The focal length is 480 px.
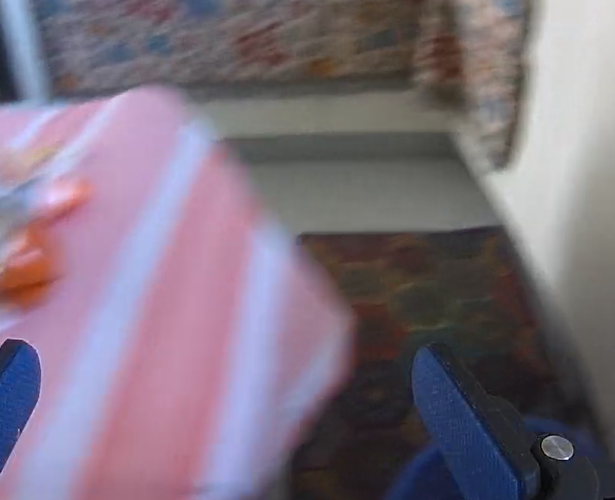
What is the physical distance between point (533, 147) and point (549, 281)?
23.3cm

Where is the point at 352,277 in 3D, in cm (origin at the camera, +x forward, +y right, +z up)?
(93.4, 8.8, -5.4)

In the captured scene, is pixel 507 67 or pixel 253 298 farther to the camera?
pixel 507 67

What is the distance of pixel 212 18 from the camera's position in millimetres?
951

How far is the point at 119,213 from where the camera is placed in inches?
12.39

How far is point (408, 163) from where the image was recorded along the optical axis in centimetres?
126.7

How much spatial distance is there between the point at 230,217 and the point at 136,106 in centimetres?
22.1

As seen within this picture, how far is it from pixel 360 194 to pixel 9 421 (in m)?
1.10

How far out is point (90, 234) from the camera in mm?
298

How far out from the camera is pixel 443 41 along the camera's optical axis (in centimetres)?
95.0

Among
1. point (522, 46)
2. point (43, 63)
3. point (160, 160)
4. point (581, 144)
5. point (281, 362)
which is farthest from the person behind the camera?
point (43, 63)

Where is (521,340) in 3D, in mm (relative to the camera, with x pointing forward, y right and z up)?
(807, 396, -168)

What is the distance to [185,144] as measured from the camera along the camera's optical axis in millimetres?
388

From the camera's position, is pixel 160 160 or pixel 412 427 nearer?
pixel 160 160

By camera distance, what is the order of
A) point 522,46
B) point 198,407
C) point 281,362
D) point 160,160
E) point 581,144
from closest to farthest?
point 198,407, point 281,362, point 160,160, point 581,144, point 522,46

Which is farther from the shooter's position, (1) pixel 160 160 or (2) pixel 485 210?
(2) pixel 485 210

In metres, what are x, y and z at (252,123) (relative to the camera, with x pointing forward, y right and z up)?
(1.164, -0.134, 0.317)

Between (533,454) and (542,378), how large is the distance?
0.79 metres

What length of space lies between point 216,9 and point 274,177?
44.3cm

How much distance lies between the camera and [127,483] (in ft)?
0.58

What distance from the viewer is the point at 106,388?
21.0cm

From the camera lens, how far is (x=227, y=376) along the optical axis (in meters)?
0.22

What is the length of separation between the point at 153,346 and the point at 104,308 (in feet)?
0.14
